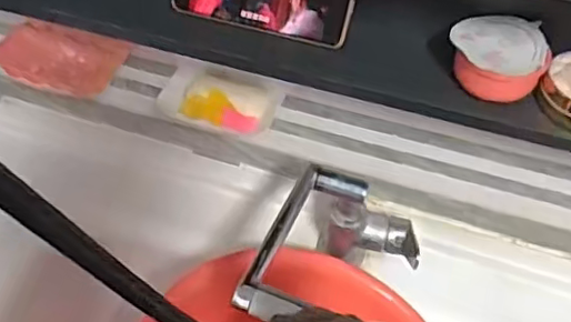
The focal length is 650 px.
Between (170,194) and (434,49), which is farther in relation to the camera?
(170,194)

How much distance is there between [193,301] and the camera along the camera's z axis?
66.3 centimetres

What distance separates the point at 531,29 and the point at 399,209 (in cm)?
31.0

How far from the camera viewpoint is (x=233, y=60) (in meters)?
0.61

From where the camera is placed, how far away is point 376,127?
72.7cm

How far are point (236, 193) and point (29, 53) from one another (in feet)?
0.99

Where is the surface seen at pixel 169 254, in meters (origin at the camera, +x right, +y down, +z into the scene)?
(-0.138, 0.112, 0.781)

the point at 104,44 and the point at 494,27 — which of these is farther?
the point at 104,44

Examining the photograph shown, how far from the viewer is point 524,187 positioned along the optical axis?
73.4 cm

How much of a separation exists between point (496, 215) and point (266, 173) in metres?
0.28

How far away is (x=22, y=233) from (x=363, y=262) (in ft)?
1.45

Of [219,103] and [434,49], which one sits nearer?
[434,49]

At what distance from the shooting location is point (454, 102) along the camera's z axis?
1.985 ft

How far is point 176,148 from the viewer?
85.1 centimetres

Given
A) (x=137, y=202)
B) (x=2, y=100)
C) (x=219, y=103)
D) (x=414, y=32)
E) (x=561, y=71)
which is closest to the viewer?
(x=561, y=71)

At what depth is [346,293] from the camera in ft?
2.38

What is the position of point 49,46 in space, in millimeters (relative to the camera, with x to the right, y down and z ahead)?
(-282, -137, 770)

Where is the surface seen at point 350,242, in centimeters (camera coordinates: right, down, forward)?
(7.2, 9.0, 73.0)

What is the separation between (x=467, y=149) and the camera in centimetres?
72.3

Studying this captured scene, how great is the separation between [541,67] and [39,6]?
577 millimetres

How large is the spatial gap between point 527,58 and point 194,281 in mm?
384

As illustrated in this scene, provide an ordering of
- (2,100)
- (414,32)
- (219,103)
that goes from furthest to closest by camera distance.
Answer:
(2,100) > (219,103) > (414,32)

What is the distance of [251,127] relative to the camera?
0.69 meters
